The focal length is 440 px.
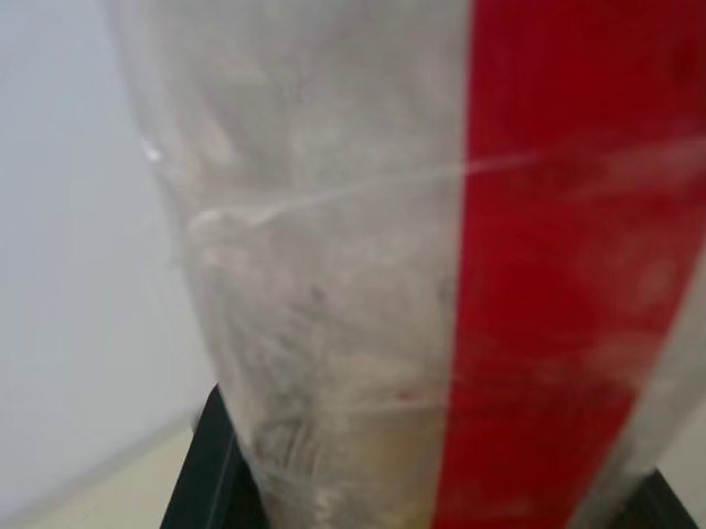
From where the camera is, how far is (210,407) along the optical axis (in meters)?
0.071

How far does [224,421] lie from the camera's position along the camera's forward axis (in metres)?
0.067

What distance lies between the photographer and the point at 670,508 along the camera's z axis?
0.219 ft

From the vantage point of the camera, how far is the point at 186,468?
67 millimetres

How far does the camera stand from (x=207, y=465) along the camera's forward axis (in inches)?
2.53

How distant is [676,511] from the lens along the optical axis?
0.229 ft
